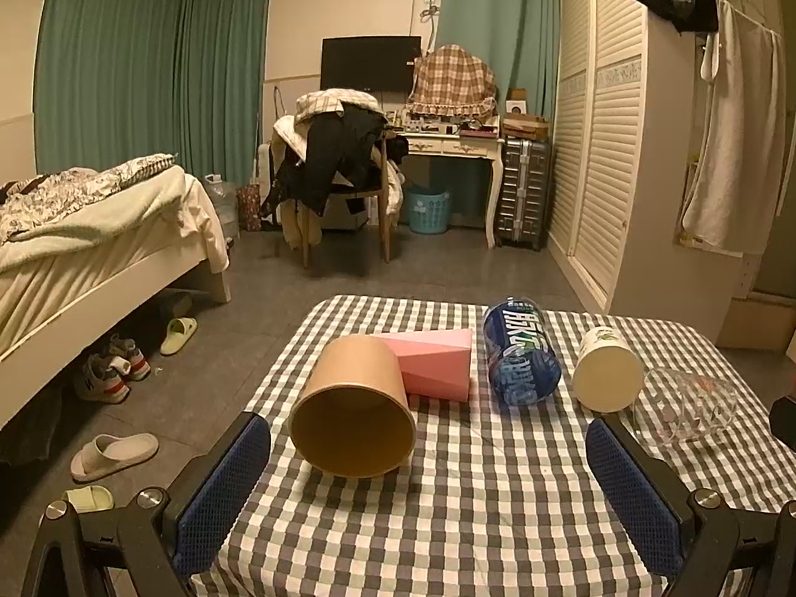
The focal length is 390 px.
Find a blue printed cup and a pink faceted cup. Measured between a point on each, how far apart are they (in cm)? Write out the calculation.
Blue printed cup: pixel (520, 358), depth ≈ 32.0 cm
Pink faceted cup: pixel (438, 364), depth ≈ 32.6 cm
Offset across the image ≈ 6.9 cm
Depth offset = 32.6 - 32.0 = 0.6 cm
Straight-line distance = sqrt(offset across the image^2 + depth offset^2) = sqrt(6.9^2 + 0.6^2) = 6.9 cm
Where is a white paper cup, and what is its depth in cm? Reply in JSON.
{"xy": [607, 373], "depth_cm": 32.5}
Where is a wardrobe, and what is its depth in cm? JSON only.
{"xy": [617, 142], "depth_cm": 140.1}
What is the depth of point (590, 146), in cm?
175.0
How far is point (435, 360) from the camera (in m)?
0.33
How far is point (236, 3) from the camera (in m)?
2.19
